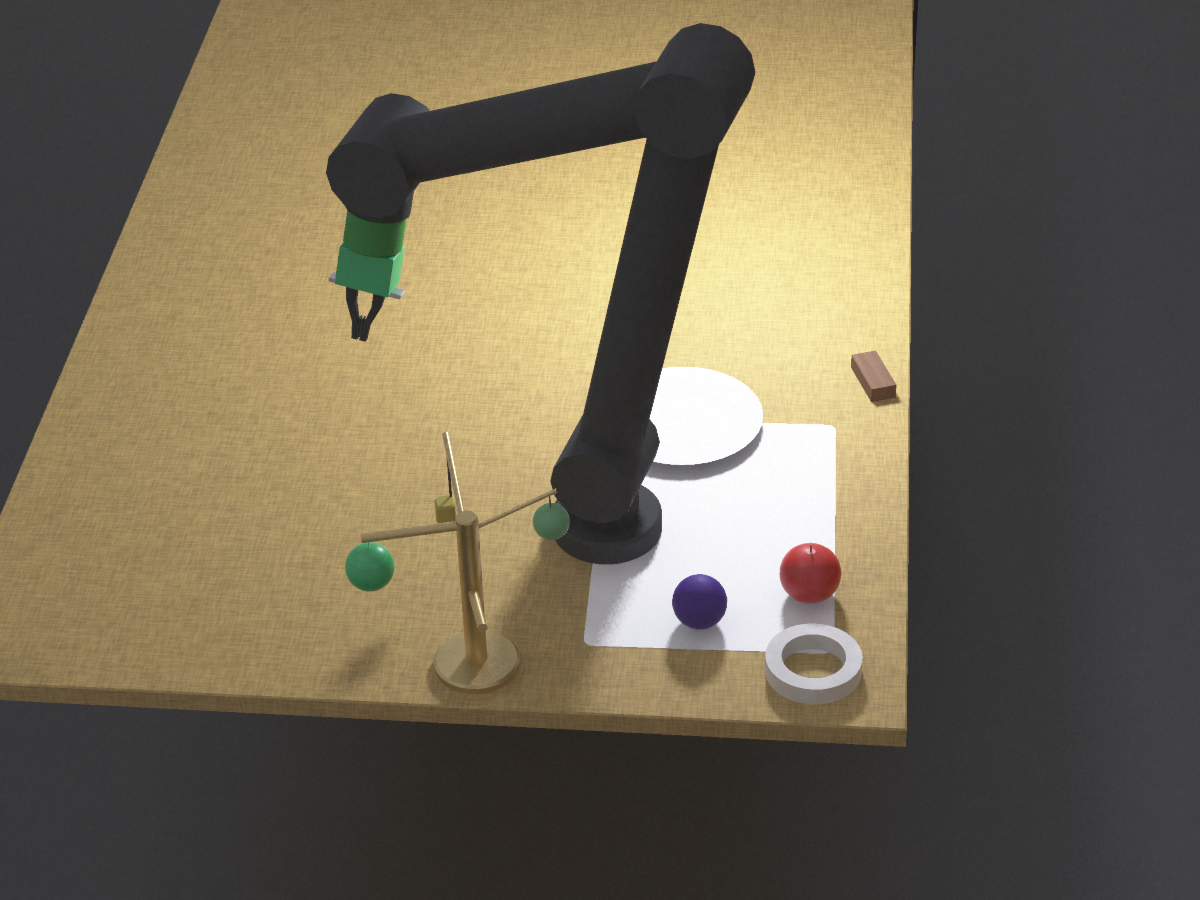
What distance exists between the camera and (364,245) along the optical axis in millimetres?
3185

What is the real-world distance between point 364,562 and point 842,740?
59.2 centimetres

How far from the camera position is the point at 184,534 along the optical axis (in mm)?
3359

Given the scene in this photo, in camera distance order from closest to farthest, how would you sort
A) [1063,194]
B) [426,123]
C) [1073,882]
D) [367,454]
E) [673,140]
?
[673,140], [426,123], [367,454], [1073,882], [1063,194]

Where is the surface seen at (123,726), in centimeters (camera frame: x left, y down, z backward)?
(76.8, 44.6, -426.7)

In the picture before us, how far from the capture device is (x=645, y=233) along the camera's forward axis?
9.826 feet

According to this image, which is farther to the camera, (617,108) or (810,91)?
(810,91)

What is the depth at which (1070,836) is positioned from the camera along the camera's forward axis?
4031mm

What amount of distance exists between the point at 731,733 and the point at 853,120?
53.00 inches

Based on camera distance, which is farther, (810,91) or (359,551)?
(810,91)

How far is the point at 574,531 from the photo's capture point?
3291 millimetres

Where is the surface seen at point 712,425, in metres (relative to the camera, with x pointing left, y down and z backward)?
(-0.149, -0.032, -3.503)

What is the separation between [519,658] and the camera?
314.7cm

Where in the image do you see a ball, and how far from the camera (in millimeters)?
(551, 521), 3019 millimeters

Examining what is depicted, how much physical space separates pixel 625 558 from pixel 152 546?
0.600 m

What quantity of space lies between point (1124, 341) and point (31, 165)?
2312mm

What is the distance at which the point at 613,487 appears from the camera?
3.219 m

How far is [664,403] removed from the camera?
3.543 meters
